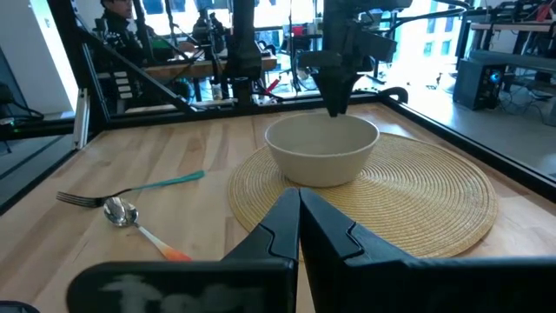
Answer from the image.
(1) The spoon — how much sideways and how much up or down to line up? Round it. Spell it out.
Solution: Left twenty-two centimetres, down fourteen centimetres.
(2) In which direction and by how much should the end effector translate sideways to align with the fork? Round it. Spell it out.
Solution: Left thirty centimetres.
(3) Are the gripper fingertips closer than 20 centimetres to the bowl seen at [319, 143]? (yes/no)
Solution: No.
(4) Is the fork still farther away than 10 centimetres along the line the tool tip is pointing? (yes/no)
Solution: Yes.
(5) Along the approach axis only, how far from the fingertips to the spoon? Round it. Spell it out.
Solution: Twenty-two centimetres.
